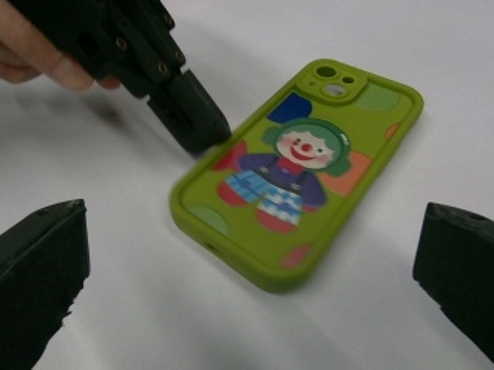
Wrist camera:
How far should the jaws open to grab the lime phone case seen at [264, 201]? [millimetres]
74 millimetres
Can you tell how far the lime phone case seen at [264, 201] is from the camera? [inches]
6.2 inches
